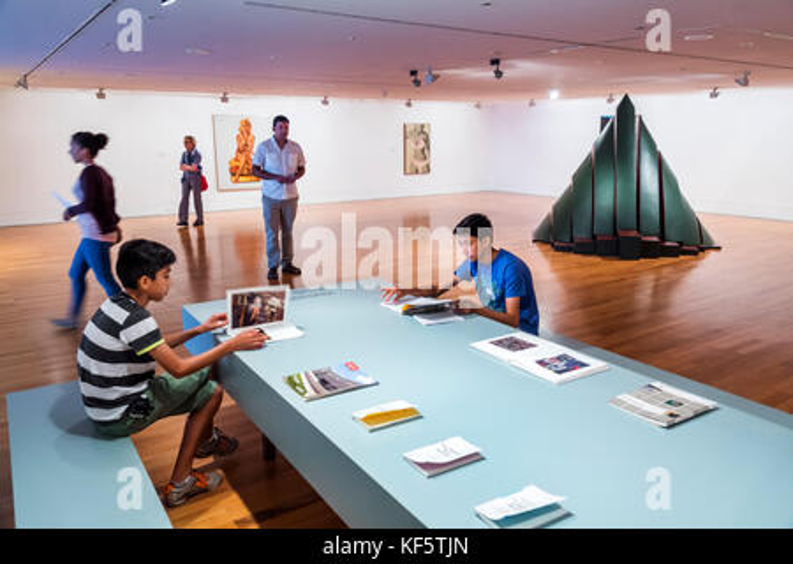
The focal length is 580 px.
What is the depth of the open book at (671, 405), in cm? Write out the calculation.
Edges: (611, 402), (717, 406)
Real size ≈ 35.0 cm
Size in pixels = sqrt((717 - 611)^2 + (406 - 402)^2) = 106 px
Distance from the camera = focal length * real size / size in pixels = 580 * 35.0 / 106 = 191.5 cm
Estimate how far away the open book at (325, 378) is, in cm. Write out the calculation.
Edges: (284, 380), (377, 382)
Real size ≈ 34.5 cm
Size in pixels = sqrt((377 - 284)^2 + (382 - 380)^2) = 93 px
Distance from the camera = focal length * real size / size in pixels = 580 * 34.5 / 93 = 215.2 cm
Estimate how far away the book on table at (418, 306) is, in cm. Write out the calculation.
Edges: (382, 305), (453, 305)
Real size ≈ 37.4 cm
Size in pixels = 453 - 382 = 71 px
Distance from the camera = focal length * real size / size in pixels = 580 * 37.4 / 71 = 305.5 cm
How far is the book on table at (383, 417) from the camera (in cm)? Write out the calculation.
Edges: (356, 421), (416, 407)
Real size ≈ 19.6 cm
Size in pixels = sqrt((416 - 356)^2 + (421 - 407)^2) = 62 px
Distance from the camera = focal length * real size / size in pixels = 580 * 19.6 / 62 = 183.4 cm
